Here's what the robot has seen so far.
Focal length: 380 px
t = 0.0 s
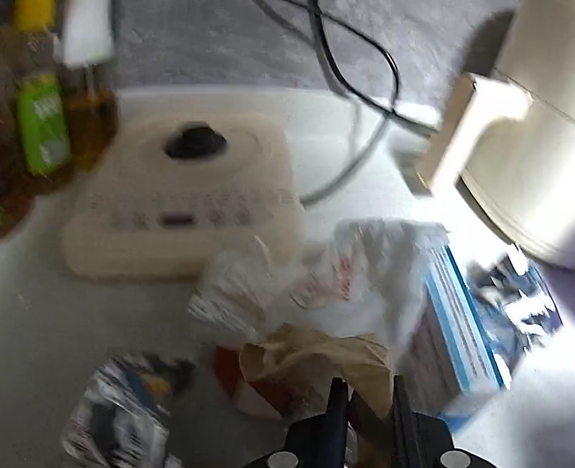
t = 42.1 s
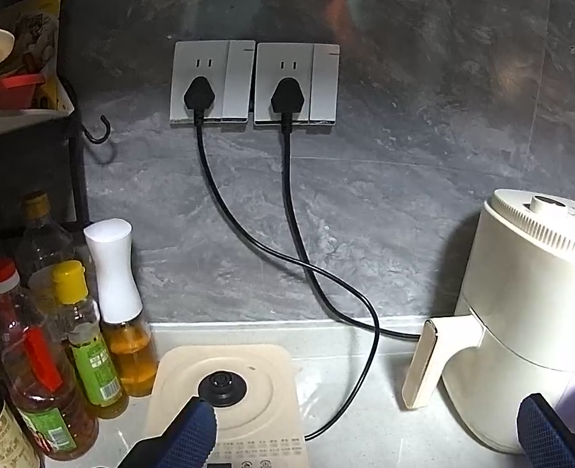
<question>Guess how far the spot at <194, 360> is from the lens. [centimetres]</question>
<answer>45.3 cm.</answer>
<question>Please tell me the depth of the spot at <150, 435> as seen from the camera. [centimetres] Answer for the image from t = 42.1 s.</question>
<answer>33.7 cm.</answer>
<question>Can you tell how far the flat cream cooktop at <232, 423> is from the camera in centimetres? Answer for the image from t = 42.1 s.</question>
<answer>35.7 cm.</answer>
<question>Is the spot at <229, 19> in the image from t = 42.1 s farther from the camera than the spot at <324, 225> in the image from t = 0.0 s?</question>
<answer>Yep.</answer>
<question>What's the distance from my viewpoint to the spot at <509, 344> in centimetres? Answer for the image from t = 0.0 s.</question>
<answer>19.5 cm.</answer>
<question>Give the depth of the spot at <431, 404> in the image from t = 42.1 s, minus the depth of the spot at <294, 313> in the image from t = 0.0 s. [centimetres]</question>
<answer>22.6 cm.</answer>
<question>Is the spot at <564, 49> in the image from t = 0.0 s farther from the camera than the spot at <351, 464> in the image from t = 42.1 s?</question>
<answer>Nope.</answer>
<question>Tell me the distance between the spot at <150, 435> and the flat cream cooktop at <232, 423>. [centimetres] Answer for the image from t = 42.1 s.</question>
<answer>9.0 cm.</answer>
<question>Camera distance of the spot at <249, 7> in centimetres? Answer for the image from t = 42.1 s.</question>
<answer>35.5 cm.</answer>
